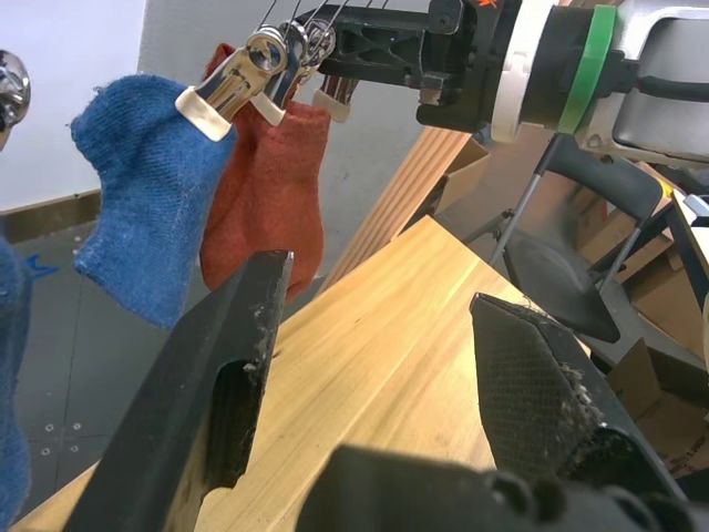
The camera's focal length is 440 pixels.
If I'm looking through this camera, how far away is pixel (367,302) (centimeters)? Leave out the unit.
46.6
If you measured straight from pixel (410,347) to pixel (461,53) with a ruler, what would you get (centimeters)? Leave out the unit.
31.3
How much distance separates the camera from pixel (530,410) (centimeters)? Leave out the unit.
7.2
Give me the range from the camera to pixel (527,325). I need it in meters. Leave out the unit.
0.080
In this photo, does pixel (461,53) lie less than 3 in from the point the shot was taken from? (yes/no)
No.
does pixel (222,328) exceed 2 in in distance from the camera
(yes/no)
Yes.
